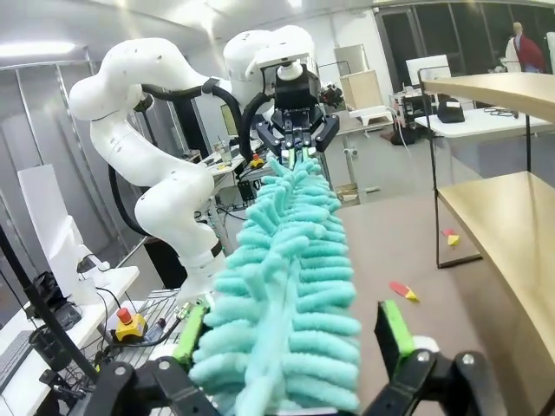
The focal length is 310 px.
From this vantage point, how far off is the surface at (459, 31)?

504 cm

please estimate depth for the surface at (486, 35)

482 cm

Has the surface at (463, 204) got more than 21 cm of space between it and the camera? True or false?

true

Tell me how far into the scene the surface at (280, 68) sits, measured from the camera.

44 cm

